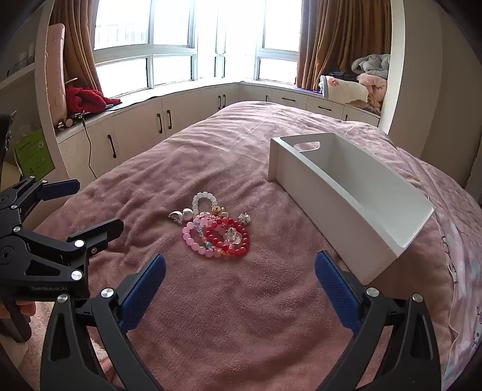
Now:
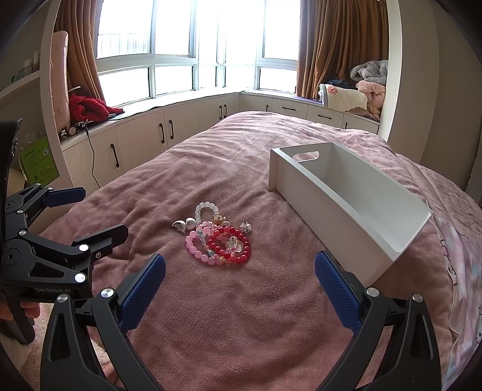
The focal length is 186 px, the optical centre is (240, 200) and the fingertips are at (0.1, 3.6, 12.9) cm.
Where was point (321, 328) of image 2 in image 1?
[321, 324]
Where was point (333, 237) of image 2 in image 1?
[335, 230]
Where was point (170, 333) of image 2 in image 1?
[166, 329]
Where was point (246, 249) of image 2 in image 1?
[245, 240]
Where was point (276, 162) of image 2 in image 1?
[276, 151]
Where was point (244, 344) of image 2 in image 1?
[242, 340]
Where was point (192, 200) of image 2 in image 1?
[190, 190]
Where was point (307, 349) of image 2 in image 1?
[306, 346]
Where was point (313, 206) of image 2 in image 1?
[315, 198]
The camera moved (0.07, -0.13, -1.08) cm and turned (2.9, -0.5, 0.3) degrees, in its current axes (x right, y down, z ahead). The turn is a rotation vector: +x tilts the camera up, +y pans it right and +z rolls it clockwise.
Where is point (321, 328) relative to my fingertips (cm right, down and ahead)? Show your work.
In image 1: (321, 324)
Lens distortion: too large to triangulate
Depth ≈ 17.4 cm
Right of the camera ≈ 10.0 cm
Down from the camera ≈ 16.1 cm
From the fingertips = (right, down, depth) - fingertips = (10.0, 16.1, 17.4) - (0.1, 3.6, 12.9) = (9.9, 12.5, 4.5) cm
Would the fingertips close on that exact spot? no
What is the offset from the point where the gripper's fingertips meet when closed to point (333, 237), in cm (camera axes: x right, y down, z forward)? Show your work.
In image 1: (335, 230)
Lens distortion: too large to triangulate
Depth ≈ 25.2 cm
Right of the camera ≈ 14.0 cm
Down from the camera ≈ 5.7 cm
From the fingertips = (right, down, depth) - fingertips = (14.0, 5.7, 25.2) - (0.1, 3.6, 12.9) = (13.9, 2.1, 12.3) cm
Would the fingertips close on that exact spot? no
